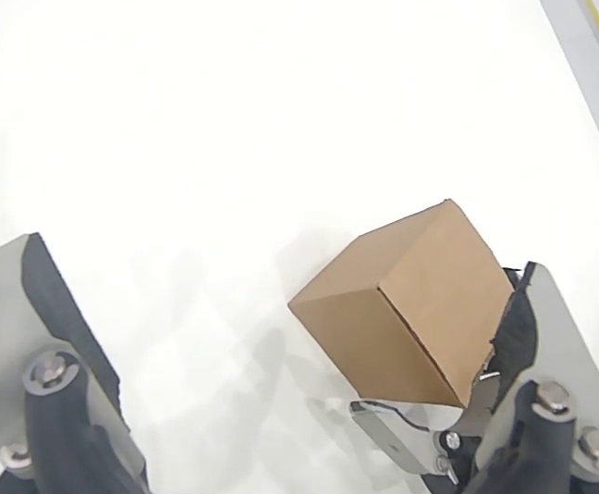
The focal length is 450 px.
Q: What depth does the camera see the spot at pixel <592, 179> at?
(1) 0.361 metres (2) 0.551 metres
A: 2
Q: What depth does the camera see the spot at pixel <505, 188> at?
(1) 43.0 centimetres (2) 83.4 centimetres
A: 1
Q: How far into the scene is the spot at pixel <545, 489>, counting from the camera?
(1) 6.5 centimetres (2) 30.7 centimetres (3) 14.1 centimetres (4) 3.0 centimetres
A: 1
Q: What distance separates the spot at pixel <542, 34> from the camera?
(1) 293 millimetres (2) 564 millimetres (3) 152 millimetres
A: 2
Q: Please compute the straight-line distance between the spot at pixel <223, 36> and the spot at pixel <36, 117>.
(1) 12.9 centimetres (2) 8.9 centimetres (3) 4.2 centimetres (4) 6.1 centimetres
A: 1
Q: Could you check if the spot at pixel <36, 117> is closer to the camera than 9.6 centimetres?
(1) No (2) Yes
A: 1
